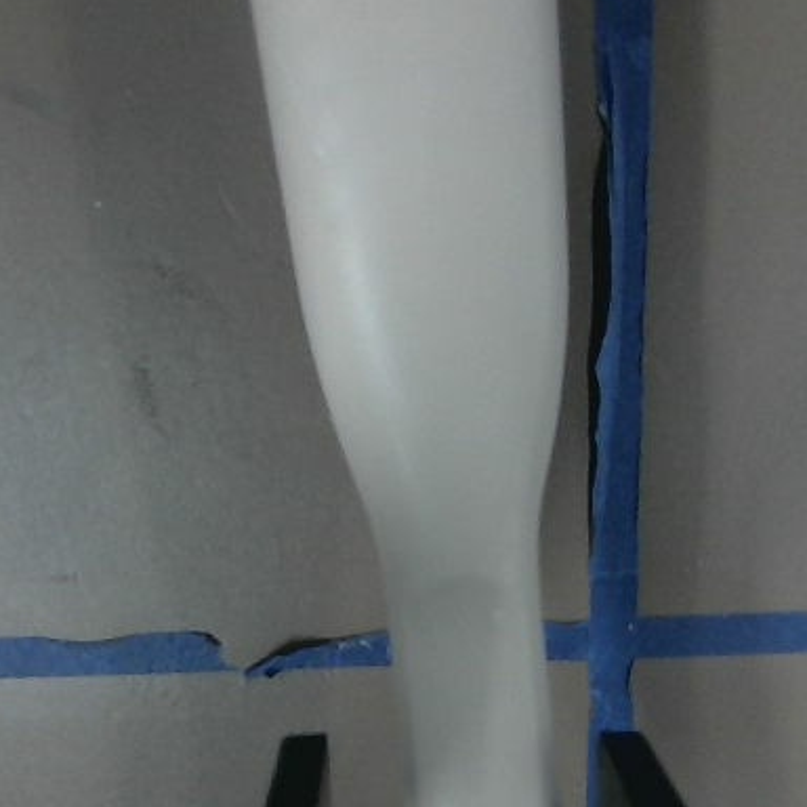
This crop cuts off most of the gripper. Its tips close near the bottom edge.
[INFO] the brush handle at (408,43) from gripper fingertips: 11.5 cm
